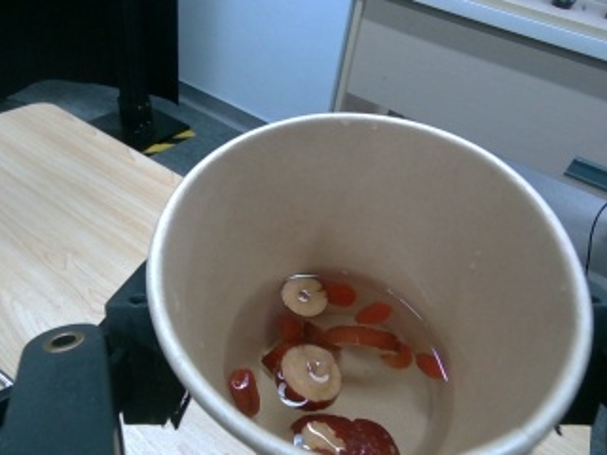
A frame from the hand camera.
Q: The plain brown paper cup at [363, 285] or point [133, 122], farther from camera?
A: Point [133, 122].
